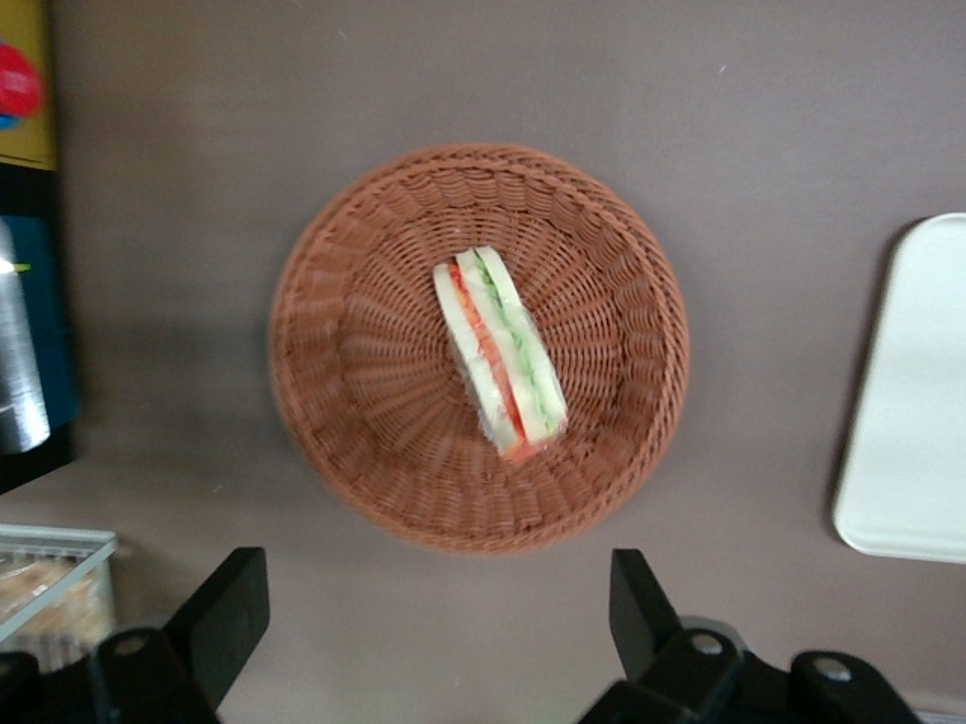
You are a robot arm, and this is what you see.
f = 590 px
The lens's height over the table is 452 mm.
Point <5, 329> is 109 mm above the table.
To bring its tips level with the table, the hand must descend 308 mm.
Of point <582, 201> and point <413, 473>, point <582, 201> is higher.
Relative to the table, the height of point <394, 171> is 54 mm.
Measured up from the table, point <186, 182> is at 0 mm.
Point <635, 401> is 34 mm above the table.
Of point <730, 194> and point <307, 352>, point <307, 352> is higher.
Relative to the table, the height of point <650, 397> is 46 mm.
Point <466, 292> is 58 mm above the table.
